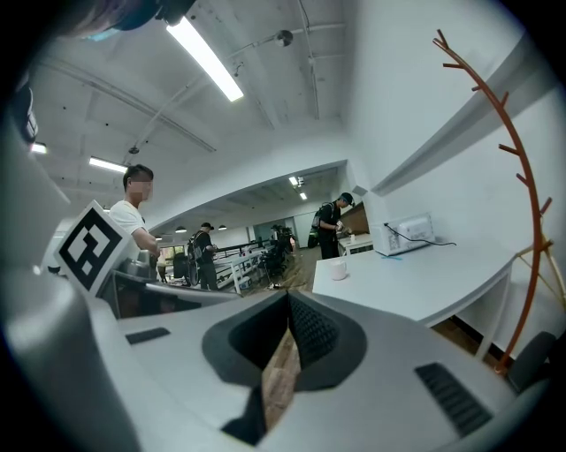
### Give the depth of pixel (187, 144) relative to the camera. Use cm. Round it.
253 cm

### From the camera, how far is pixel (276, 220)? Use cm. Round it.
511 cm

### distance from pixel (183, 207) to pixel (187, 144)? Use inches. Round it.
65 in

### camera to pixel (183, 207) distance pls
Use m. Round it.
3.06 m

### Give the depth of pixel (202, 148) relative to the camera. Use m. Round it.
2.76 m

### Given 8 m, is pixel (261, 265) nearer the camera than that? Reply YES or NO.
YES

